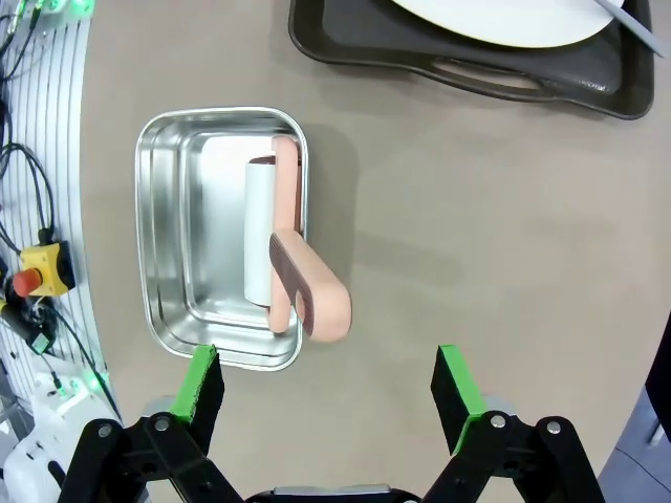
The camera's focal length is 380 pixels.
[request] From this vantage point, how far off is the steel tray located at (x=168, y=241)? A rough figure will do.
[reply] 0.29 m
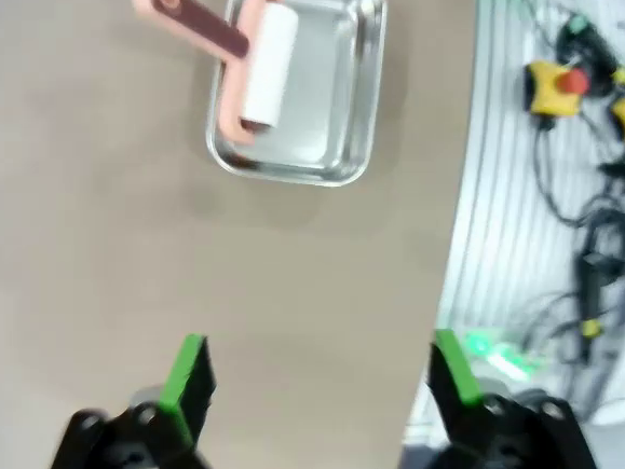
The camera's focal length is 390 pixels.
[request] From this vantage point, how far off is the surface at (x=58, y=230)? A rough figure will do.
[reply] 0.32 m
